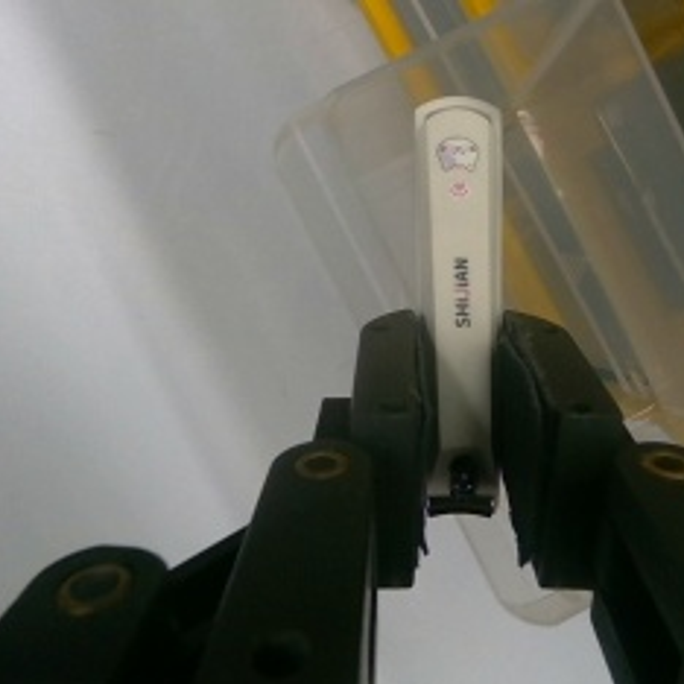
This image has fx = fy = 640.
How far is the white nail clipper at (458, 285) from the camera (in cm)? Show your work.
Actual size: about 6.3 cm
Edges: (458, 97), (458, 510)
Apparent size = 510 - 97 = 413 px
Distance = focal length * actual size / apparent size = 640 * 6.3 / 413 = 9.8 cm
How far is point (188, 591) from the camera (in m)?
0.066
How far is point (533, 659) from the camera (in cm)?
33.9
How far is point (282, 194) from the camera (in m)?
0.318
